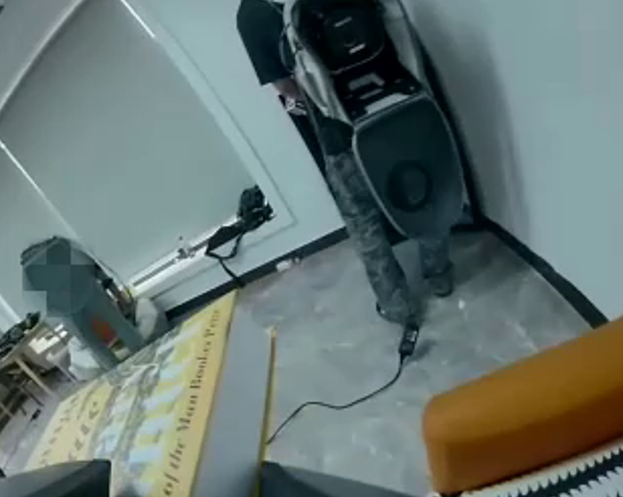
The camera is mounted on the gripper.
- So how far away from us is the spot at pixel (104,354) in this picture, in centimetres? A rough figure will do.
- 157 centimetres
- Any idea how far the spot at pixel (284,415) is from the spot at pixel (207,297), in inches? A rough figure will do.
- 61 inches
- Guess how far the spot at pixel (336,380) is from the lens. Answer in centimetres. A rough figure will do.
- 123 centimetres
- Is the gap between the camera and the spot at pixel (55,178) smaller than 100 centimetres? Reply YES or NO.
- NO
